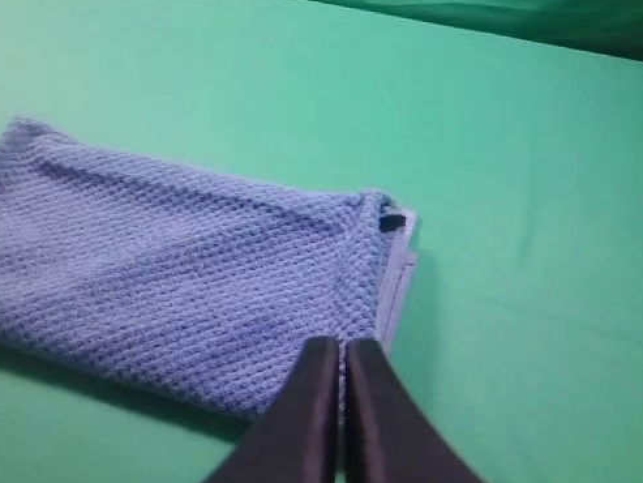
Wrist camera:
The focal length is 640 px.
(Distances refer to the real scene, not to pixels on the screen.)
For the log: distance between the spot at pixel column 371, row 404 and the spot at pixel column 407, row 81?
That's roughly 62.1 cm.
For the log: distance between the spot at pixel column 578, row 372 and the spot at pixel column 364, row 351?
That's roughly 39.8 cm.
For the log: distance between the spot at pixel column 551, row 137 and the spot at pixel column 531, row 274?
That's roughly 16.8 cm.
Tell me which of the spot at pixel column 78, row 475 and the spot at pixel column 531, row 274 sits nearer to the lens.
The spot at pixel column 78, row 475 is nearer.
